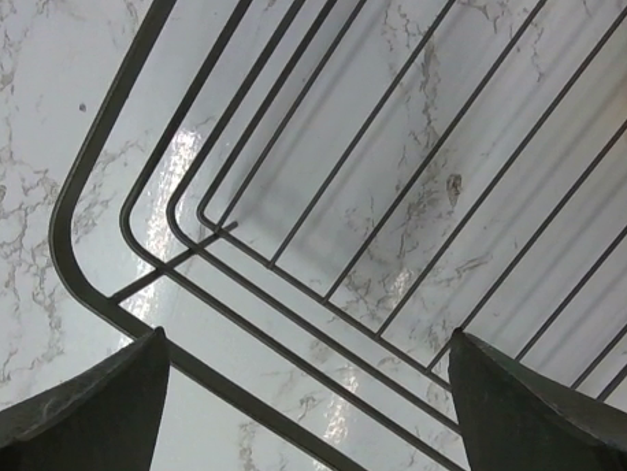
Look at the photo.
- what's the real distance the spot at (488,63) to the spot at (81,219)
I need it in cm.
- 21.3 cm
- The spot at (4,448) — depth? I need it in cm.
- 7.3 cm
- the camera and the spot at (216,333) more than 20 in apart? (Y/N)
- N
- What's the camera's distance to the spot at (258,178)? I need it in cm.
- 26.6 cm
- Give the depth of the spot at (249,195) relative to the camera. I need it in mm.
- 267 mm
